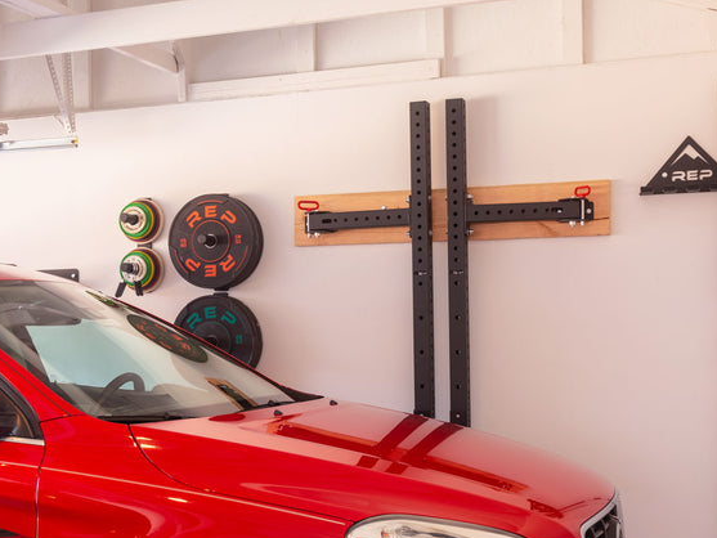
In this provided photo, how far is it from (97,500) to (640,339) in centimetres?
295

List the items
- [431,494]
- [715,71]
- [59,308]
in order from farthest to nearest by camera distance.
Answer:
[715,71] → [59,308] → [431,494]

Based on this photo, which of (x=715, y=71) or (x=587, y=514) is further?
(x=715, y=71)

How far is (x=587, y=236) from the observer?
4542 mm

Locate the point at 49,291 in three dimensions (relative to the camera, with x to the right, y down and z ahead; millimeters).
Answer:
(-1008, 72, 3046)

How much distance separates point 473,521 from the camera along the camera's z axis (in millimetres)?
2095

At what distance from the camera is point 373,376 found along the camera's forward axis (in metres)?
4.75

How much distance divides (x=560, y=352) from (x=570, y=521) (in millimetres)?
2373

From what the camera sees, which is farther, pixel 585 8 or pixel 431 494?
pixel 585 8

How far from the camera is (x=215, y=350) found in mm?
3419

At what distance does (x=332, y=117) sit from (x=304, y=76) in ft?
1.44

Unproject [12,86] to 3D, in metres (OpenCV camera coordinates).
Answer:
(-2.10, -1.11, 5.68)

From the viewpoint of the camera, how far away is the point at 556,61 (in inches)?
192

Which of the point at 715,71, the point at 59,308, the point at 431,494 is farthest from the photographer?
the point at 715,71

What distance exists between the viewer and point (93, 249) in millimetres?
5186

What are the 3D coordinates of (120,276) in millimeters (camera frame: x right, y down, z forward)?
(-1296, 37, 5123)

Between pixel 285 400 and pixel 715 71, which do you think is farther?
pixel 715 71

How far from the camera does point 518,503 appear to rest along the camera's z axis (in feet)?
7.19

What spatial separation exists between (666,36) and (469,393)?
1913 mm

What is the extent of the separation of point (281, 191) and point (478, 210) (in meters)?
1.01

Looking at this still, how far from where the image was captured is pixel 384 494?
2.12m

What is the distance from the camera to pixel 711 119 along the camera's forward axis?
14.7ft

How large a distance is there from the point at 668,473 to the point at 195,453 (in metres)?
2.83
